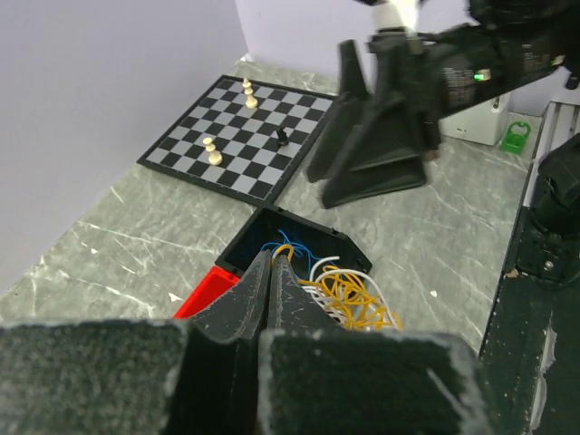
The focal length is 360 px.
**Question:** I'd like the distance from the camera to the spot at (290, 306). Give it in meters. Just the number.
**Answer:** 0.090

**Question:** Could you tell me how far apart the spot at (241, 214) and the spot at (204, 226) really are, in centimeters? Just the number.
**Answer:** 6.8

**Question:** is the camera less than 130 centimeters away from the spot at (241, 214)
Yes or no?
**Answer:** Yes

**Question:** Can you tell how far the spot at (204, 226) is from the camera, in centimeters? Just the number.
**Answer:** 62.2

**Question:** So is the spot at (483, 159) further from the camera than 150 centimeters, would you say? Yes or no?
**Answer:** No

